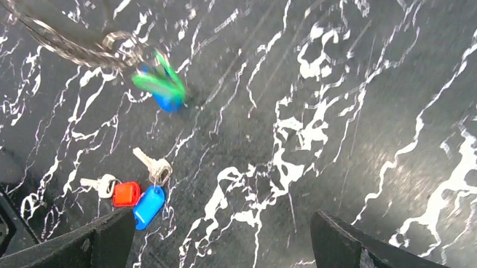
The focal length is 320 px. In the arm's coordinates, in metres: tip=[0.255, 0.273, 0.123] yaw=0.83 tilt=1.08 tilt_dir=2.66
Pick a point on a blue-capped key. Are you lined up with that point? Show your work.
Blue-capped key: at (147, 207)
Where the gripper would land, going straight down: (286, 218)
Error right in the picture: about -0.133 m
Error up in the picture: about 0.012 m
Picture right, in the arm's axes = (cos(yaw), sin(yaw)) = (cos(0.83), sin(0.83)) = (0.675, 0.738)
Picture up, in the arm's axes = (-sin(yaw), cos(yaw)) = (-0.738, 0.675)
Move = error right * picture right + error up * picture up = -0.133 * (0.675, 0.738) + 0.012 * (-0.738, 0.675) = (-0.099, -0.090) m
New position = tip + move = (0.255, 0.273) + (-0.099, -0.090) = (0.156, 0.183) m
Distance to move = sqrt((-0.099)^2 + (-0.090)^2) = 0.134 m
Lined up (within 0.02 m)? 0.134 >= 0.02, so no
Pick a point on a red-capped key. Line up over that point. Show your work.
Red-capped key: at (126, 194)
Where the gripper would land, going straight down: (286, 218)
Error right in the picture: about -0.153 m
Error up in the picture: about 0.025 m
Picture right, in the arm's axes = (cos(yaw), sin(yaw)) = (cos(0.83), sin(0.83)) = (0.675, 0.738)
Picture up, in the arm's axes = (-sin(yaw), cos(yaw)) = (-0.738, 0.675)
Move = error right * picture right + error up * picture up = -0.153 * (0.675, 0.738) + 0.025 * (-0.738, 0.675) = (-0.122, -0.096) m
New position = tip + move = (0.255, 0.273) + (-0.122, -0.096) = (0.133, 0.177) m
Distance to move = sqrt((-0.122)^2 + (-0.096)^2) = 0.155 m
Lined up to begin with (within 0.02 m)? 0.155 >= 0.02, so no
